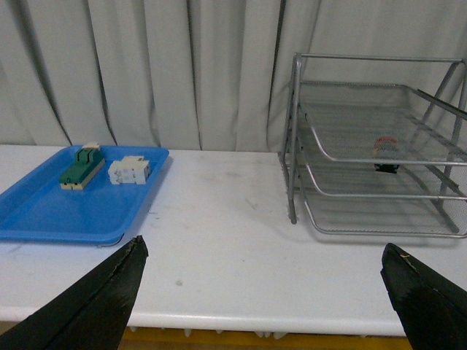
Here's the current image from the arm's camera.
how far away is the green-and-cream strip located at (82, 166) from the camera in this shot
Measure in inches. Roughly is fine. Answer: About 25 inches from the camera.
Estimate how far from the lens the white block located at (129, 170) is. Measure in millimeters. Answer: It's roughly 603 millimeters from the lens.
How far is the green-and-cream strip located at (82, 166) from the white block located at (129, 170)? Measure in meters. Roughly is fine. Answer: My estimate is 0.11 meters.
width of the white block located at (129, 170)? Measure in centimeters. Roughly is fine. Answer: 8 centimeters wide.
